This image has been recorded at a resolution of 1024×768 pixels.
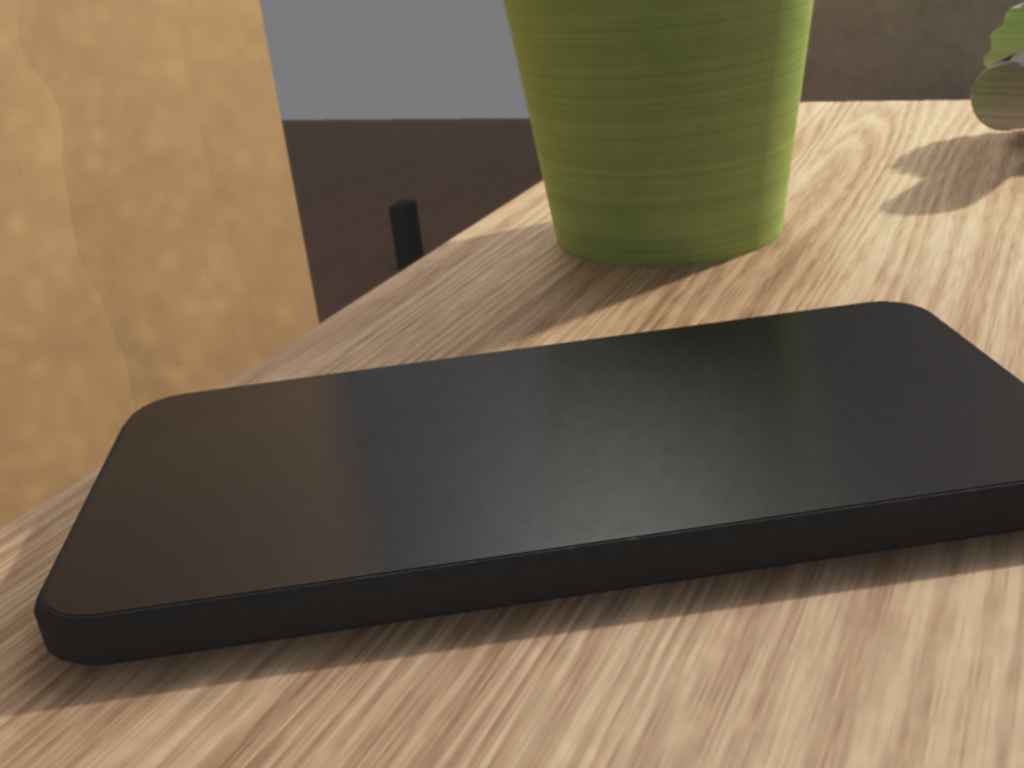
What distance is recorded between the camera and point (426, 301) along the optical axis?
10.78 inches

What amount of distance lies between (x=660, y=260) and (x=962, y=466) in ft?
0.419

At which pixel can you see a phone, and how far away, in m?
(534, 479), 0.170 m

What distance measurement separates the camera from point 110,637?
0.486 feet

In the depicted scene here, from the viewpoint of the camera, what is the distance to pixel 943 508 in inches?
6.06

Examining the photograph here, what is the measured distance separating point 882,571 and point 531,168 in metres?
4.256

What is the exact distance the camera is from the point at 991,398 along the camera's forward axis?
179 millimetres

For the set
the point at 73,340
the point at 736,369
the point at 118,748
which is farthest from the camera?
the point at 73,340

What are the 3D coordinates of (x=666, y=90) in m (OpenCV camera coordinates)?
(0.036, -0.068, 0.254)

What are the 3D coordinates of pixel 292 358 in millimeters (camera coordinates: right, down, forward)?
(-50, -6, 248)

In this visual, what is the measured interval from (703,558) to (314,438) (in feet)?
0.241

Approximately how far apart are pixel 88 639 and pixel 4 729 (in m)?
0.015

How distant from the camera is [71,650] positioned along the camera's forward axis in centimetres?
14.9

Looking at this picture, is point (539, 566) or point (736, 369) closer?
point (539, 566)

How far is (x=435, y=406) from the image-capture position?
198 millimetres

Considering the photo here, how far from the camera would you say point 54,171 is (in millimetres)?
452

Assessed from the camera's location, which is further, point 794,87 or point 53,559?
point 794,87

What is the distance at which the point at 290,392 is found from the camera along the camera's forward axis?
8.27 inches
